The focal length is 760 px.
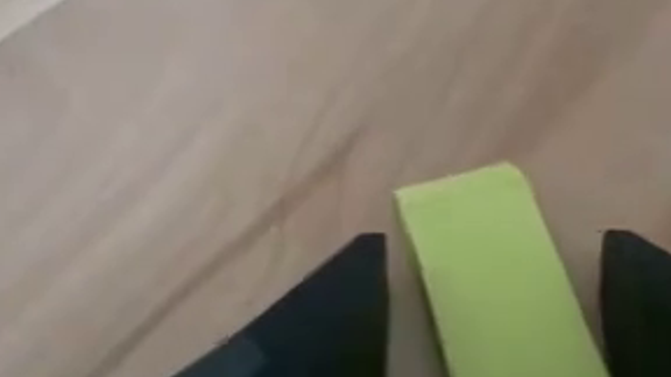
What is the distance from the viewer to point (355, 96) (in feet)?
0.374

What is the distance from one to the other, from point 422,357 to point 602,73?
5.2cm

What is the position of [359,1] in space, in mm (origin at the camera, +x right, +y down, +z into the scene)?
(4, -31, 124)

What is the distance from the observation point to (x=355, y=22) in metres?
0.122

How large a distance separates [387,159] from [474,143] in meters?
0.013

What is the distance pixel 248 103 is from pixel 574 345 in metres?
0.058

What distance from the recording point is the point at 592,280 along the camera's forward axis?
96 mm

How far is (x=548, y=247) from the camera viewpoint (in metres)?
0.097

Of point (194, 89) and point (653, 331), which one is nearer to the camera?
point (653, 331)

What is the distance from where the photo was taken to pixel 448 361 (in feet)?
0.300

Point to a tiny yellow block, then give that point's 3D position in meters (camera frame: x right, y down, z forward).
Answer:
(511, 329), at (0.022, 0.017, 0.093)

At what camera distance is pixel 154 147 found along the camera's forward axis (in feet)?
0.370

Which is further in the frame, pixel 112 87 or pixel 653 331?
pixel 112 87

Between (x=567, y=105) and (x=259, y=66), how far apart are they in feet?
0.157

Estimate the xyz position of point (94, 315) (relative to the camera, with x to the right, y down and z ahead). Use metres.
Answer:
(-0.030, 0.016, 0.100)

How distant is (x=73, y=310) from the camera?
0.330 feet

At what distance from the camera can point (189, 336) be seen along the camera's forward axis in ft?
0.321

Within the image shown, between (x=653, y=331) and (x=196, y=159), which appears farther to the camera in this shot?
(x=196, y=159)
